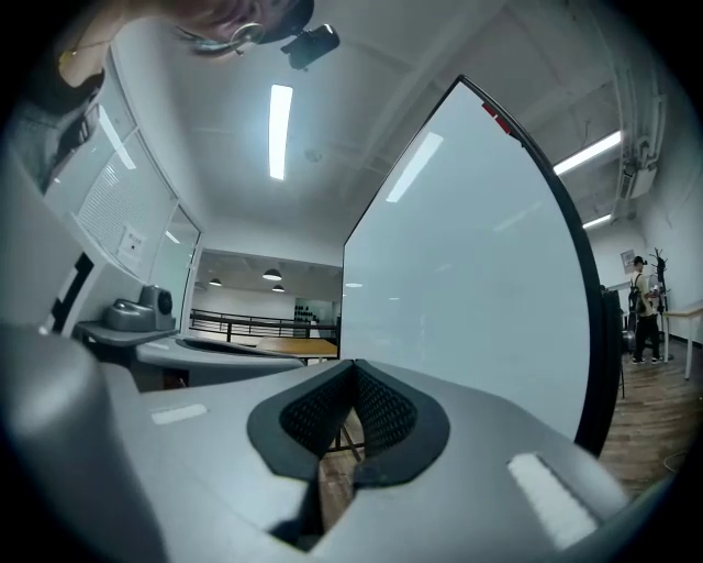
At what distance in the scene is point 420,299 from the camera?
0.420 m

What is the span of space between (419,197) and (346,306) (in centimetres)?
81.8

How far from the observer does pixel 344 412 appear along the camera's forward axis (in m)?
0.092

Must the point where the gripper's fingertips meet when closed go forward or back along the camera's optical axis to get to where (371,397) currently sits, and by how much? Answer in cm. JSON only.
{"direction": "back", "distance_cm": 2.3}

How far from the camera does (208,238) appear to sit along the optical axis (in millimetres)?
2366

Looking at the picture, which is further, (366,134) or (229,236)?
(229,236)

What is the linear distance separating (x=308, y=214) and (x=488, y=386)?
313.0cm

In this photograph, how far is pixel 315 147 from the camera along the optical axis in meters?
1.817

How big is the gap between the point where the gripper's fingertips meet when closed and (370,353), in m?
0.633

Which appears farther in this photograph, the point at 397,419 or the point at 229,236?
the point at 229,236

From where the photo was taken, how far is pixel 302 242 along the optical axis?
9.862 feet

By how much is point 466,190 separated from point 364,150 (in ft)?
7.405

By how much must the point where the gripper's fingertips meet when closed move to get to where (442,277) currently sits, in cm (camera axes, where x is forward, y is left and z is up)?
(24.6, -21.0, 5.9)

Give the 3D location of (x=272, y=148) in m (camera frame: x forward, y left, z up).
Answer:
(1.490, 0.915, 1.500)

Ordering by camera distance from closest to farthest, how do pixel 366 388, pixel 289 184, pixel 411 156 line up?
pixel 366 388 → pixel 411 156 → pixel 289 184

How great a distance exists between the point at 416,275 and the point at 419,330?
0.149 meters

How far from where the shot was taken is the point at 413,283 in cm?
45.4

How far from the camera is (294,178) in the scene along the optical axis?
7.183 feet

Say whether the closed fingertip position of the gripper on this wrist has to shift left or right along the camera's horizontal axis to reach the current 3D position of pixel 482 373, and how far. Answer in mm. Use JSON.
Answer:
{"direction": "right", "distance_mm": 235}

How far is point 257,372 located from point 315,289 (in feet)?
16.744

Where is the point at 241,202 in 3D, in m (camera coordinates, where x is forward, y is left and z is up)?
(2.378, 1.924, 1.331)

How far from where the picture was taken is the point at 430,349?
0.362 m

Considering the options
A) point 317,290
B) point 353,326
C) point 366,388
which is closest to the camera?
point 366,388

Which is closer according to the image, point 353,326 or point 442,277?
point 442,277

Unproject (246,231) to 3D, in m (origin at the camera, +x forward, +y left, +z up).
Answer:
(2.661, 1.946, 0.893)

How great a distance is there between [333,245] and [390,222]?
2699 millimetres

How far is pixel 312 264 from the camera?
3058 mm
